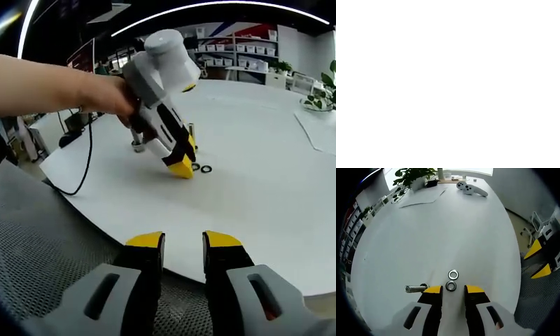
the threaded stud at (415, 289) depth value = 8.5 centimeters
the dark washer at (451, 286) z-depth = 12.4 centimeters
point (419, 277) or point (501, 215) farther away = point (501, 215)
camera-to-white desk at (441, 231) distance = 17.7 centimeters
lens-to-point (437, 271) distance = 13.7 centimeters
